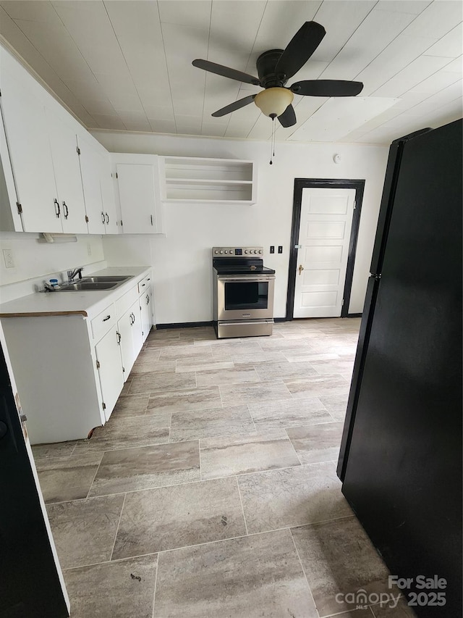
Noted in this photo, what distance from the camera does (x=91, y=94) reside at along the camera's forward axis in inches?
90.8

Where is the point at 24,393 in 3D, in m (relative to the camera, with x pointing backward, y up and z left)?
(-1.53, -0.53, 1.29)

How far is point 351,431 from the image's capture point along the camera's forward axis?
1.27 metres

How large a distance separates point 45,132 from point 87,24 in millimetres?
720

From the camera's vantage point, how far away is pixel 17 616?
2.48 feet

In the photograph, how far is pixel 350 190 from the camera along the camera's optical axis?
12.3ft

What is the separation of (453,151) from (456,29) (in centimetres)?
186

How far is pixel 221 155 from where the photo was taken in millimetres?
3369

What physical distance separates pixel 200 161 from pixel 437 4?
2396 mm

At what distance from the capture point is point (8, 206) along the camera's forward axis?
4.42 ft

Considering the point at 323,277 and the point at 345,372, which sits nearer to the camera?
the point at 345,372

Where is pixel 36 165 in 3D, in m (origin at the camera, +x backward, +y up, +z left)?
(-1.54, 0.90, 1.23)

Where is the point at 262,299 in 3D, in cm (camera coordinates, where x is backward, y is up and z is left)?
(-339, 13, -43)

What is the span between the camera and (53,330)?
1.46 metres

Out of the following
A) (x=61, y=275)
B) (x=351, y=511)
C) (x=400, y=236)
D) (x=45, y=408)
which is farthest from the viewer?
(x=61, y=275)

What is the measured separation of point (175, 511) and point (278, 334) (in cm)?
261

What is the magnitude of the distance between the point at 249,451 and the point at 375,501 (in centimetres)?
74

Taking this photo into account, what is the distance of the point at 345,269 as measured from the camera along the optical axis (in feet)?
13.2

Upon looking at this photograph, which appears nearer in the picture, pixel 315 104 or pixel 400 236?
pixel 400 236

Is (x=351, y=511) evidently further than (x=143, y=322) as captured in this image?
No

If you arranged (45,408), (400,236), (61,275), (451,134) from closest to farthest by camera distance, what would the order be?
(451,134), (400,236), (45,408), (61,275)

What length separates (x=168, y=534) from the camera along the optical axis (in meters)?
1.14

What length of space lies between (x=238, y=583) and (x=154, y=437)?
940mm
